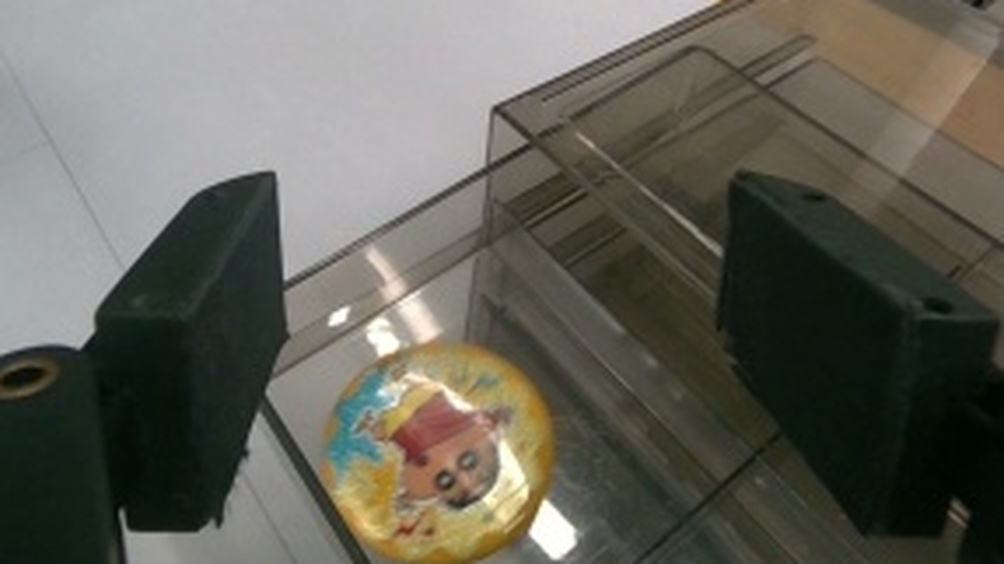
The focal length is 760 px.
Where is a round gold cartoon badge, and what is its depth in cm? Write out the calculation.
Pixel: (435, 471)
Endpoints: (327, 455), (550, 455)
Apparent size = 550 - 327 = 223 px
Physical size ~ 4.2 cm
Distance = focal length * physical size / apparent size = 760 * 4.2 / 223 = 14.3 cm
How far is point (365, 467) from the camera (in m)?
0.139
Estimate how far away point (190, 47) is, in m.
0.345
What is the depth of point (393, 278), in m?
0.163
